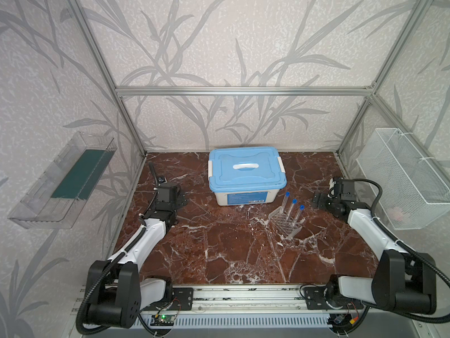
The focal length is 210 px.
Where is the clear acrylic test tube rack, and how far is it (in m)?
(287, 228), 0.907 m
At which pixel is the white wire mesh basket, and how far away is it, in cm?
(410, 193), 64.3 cm
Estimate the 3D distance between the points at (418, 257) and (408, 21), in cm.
84.3
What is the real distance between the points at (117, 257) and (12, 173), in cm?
38.6
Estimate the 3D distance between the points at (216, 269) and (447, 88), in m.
1.011
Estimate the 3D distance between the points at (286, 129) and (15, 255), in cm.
117.1
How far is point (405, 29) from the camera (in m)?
0.772
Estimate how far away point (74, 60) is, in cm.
74.6
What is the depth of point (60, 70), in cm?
69.1
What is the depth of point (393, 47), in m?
0.835
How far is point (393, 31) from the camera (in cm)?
80.1
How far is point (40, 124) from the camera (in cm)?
61.5
